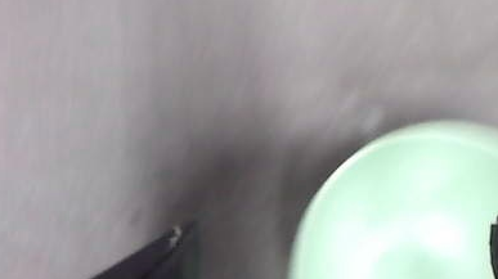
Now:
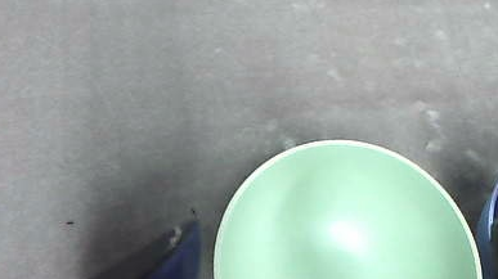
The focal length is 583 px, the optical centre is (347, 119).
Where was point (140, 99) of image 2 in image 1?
[206, 73]
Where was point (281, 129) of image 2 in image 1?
[363, 100]
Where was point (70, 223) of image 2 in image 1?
[136, 216]
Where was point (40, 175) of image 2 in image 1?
[103, 163]
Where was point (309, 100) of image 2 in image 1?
[393, 69]
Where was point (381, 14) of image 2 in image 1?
out of view
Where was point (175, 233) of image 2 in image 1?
on the gripper
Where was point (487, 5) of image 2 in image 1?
out of view
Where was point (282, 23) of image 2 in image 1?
out of view
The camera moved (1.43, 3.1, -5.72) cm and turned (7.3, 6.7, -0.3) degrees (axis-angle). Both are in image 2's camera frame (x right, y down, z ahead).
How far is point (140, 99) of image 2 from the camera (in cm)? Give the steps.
Match in image 1: (206, 73)
Lens distortion: small
Without the rotation = (206, 73) rotated by (-7.3, -6.7, 0.3) degrees = (132, 146)
Disparity in y = 146 - 99 = 47 px
Pixels from centre = 146 - 119 = 27 px
Depth = (focal length × move down - pixels from centre × move ahead) / disparity = (583 × 3.1 - 27 × (-5.72)) / 47 = (1807.3 - (-154.44)) / 47 = 1961.74 / 47 = 41.7 cm
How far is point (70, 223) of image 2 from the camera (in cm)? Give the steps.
Match in image 1: (136, 216)
Lens distortion: small
Without the rotation = (136, 216) rotated by (-7.3, -6.7, 0.3) degrees = (46, 300)
Disparity in y = 300 - 223 = 77 px
Pixels from centre = 300 - 119 = 181 px
Depth = (focal length × move down - pixels from centre × move ahead) / disparity = (583 × 3.1 - 181 × (-5.72)) / 77 = (1807.3 - (-1035.32)) / 77 = 2842.62 / 77 = 36.9 cm
